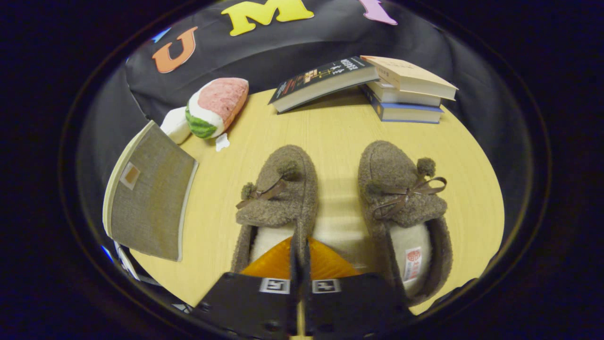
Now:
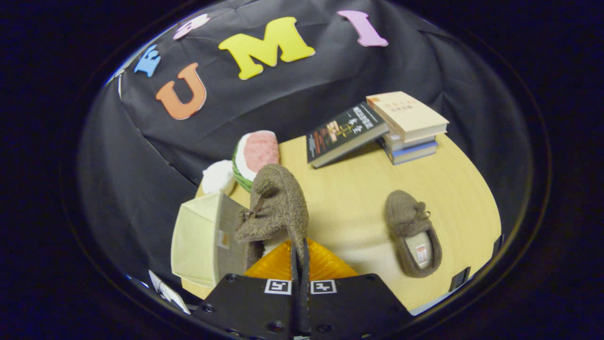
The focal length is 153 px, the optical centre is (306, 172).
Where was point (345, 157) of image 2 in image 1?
[318, 103]
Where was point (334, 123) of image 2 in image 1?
[314, 70]
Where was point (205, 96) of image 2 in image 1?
[192, 51]
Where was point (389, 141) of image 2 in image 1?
[378, 90]
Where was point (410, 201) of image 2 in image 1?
[404, 160]
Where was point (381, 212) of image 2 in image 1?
[353, 176]
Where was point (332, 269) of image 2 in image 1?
on the gripper
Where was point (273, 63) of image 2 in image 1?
[267, 22]
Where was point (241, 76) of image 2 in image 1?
[232, 33]
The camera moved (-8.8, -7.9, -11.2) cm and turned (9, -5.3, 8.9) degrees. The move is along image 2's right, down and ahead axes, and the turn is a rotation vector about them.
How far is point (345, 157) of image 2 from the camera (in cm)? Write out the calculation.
Match in image 1: (318, 103)
Lens distortion: too large to triangulate
Depth by eye ≈ 47.6 cm
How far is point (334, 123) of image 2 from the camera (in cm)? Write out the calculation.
Match in image 1: (314, 70)
Lens distortion: too large to triangulate
Depth by eye ≈ 50.3 cm
